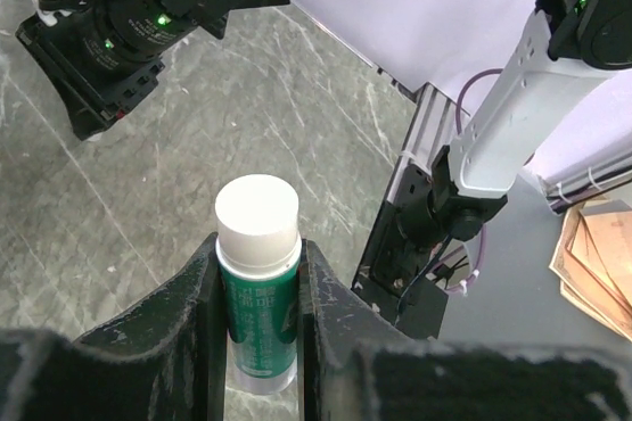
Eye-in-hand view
- the cylindrical green plastic glue stick @ <257, 203> how wide
- Best guess: 16 millimetres.
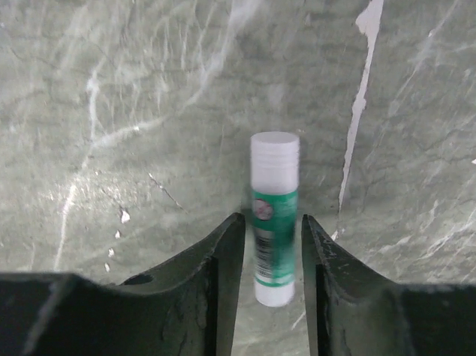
- the glue stick @ <272, 145> how wide
- Best guess: 18 millimetres.
